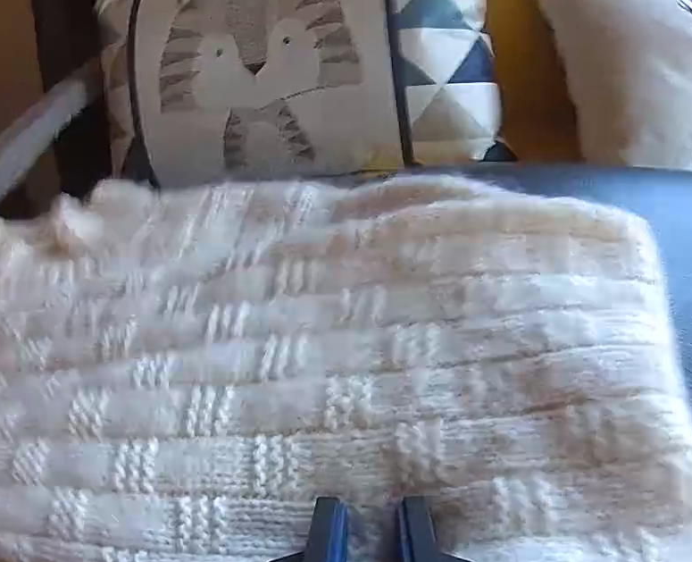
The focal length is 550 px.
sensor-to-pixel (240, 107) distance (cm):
63.0
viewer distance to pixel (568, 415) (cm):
13.0
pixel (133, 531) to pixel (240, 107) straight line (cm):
57.3
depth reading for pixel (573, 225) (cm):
18.4
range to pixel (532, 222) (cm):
19.0
